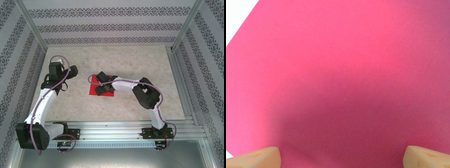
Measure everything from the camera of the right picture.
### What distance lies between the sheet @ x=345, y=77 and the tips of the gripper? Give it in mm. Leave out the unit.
46

